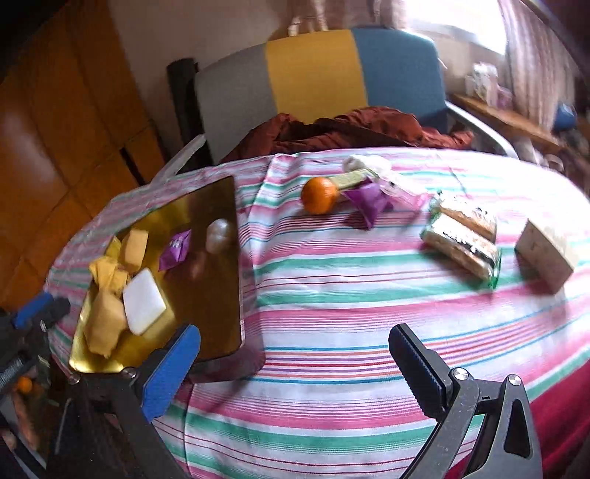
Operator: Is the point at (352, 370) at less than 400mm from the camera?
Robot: Yes.
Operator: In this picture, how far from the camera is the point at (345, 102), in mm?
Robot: 752mm.
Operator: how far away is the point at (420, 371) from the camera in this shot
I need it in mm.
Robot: 72mm.
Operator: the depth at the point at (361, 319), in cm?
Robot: 19.6cm.
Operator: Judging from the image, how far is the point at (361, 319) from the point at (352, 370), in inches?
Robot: 1.9in.
